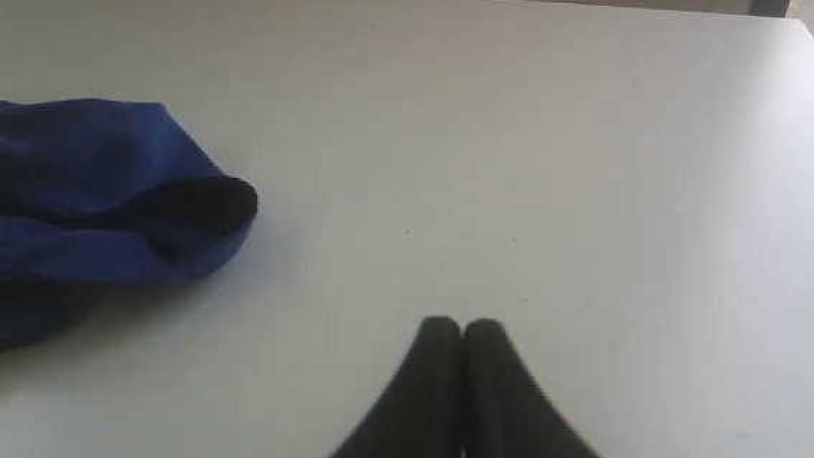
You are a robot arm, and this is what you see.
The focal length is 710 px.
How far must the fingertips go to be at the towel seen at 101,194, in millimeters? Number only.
330
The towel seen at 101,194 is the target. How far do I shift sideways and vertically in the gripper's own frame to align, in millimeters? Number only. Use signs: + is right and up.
-191, -63
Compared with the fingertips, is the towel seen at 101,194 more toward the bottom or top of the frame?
top
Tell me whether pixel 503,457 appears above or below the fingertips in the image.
below
